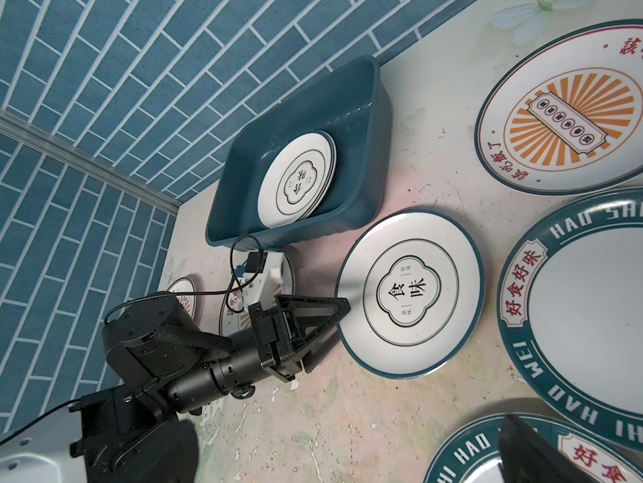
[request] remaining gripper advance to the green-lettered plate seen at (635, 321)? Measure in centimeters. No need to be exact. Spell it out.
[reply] twelve centimetres
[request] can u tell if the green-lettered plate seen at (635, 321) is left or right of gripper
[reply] right
